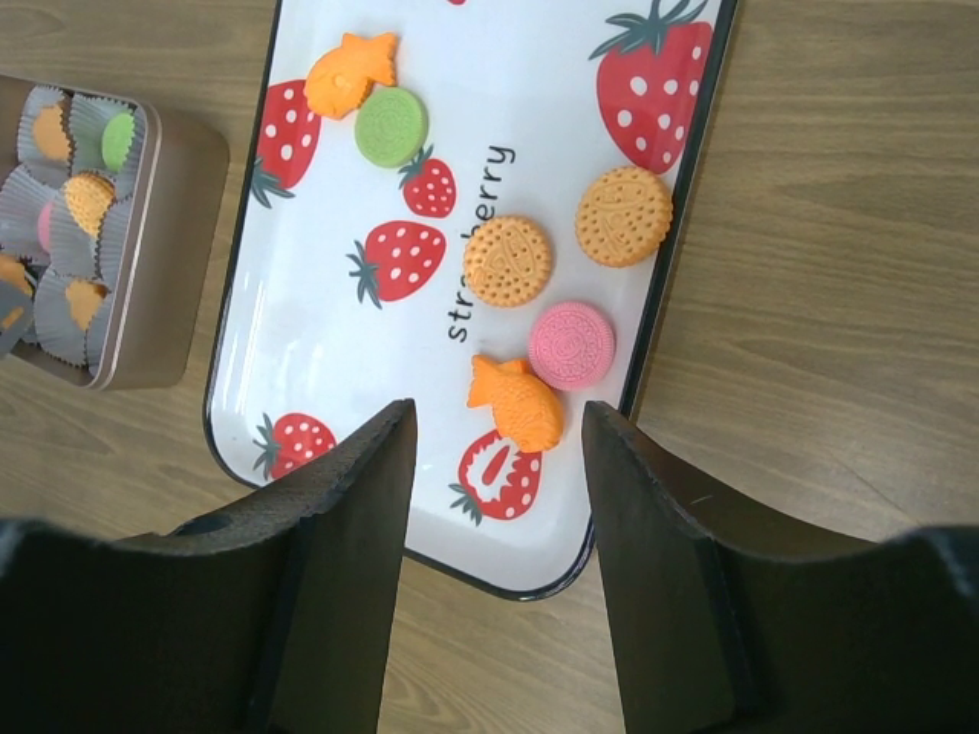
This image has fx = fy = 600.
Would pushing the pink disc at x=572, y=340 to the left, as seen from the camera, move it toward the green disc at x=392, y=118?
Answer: yes
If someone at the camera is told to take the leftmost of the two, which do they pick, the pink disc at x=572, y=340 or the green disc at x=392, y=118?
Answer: the green disc
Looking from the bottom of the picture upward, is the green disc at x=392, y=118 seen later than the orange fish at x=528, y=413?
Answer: yes
